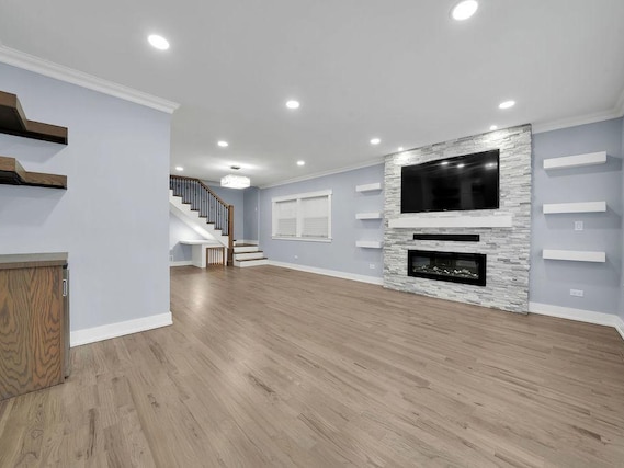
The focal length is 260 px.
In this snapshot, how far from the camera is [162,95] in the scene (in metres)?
3.01

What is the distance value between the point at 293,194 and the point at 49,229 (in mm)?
6166

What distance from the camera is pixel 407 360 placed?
2.47 metres

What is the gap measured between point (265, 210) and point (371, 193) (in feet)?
14.4

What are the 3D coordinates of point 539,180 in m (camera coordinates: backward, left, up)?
(-3.94, -3.37, 0.80)

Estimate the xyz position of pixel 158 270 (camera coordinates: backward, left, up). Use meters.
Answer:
(-3.13, 1.89, -0.44)

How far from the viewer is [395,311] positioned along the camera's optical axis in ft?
13.0

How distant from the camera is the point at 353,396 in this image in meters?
1.91

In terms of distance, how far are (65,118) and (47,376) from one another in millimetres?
2351

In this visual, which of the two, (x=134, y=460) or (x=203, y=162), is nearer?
(x=134, y=460)

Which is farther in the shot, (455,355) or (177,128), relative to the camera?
(177,128)

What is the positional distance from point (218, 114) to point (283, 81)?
127 cm

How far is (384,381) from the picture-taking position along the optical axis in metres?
2.10

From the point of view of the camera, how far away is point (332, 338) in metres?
2.94

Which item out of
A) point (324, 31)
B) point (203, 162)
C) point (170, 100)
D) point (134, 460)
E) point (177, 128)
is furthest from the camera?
point (203, 162)

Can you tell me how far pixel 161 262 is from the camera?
316 cm

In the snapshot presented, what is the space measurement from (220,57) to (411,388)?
3.28 metres

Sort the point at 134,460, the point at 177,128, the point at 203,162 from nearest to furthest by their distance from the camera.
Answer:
the point at 134,460 → the point at 177,128 → the point at 203,162

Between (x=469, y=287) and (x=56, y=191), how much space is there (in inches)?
224

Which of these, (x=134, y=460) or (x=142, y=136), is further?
(x=142, y=136)

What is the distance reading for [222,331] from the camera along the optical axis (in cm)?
305

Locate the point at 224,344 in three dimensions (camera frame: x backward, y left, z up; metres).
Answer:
(-2.71, 0.93, -1.16)

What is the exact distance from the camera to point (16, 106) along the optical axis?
1.83m
